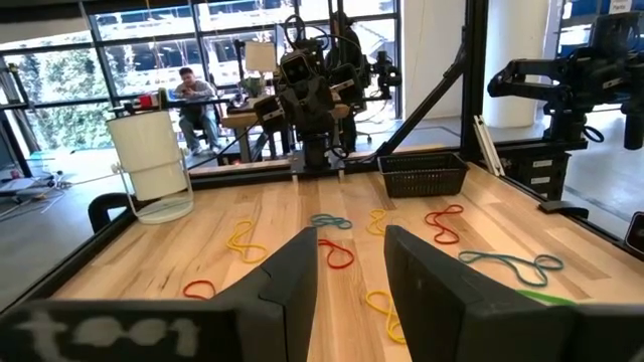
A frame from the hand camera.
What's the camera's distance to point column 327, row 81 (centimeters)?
56.2
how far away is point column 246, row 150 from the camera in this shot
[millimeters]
2045
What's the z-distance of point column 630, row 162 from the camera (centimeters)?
284.3
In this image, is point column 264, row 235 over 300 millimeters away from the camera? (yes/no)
Yes.
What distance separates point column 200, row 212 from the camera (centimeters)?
63.4
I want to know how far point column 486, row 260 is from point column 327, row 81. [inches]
14.6
